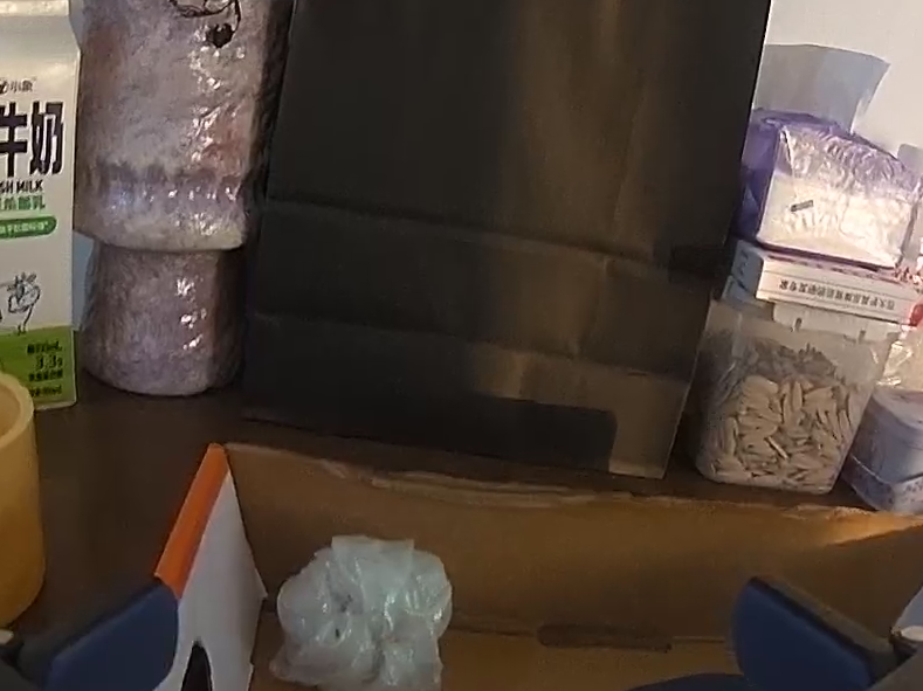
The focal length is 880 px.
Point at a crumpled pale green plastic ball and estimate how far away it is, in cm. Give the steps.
Pixel: (365, 624)
Opposite edges: (276, 617), (448, 630)
Size in the image = sqrt((448 - 276)^2 + (630 - 617)^2) = 172 px
True size: about 5.8 cm
Depth = focal length * true size / size in the image = 880 * 5.8 / 172 = 29.7 cm
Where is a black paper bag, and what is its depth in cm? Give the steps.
Pixel: (500, 174)
Opposite edges: (272, 129), (736, 208)
Size in the image = sqrt((736 - 272)^2 + (208 - 129)^2) = 471 px
True size: about 25.6 cm
Depth = focal length * true size / size in the image = 880 * 25.6 / 471 = 47.8 cm
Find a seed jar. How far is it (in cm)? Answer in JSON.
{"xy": [786, 408], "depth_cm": 49.6}
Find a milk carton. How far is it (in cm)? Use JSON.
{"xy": [11, 198], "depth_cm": 40.7}
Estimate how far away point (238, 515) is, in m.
0.315
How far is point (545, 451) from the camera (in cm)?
50.9
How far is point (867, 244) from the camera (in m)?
0.450
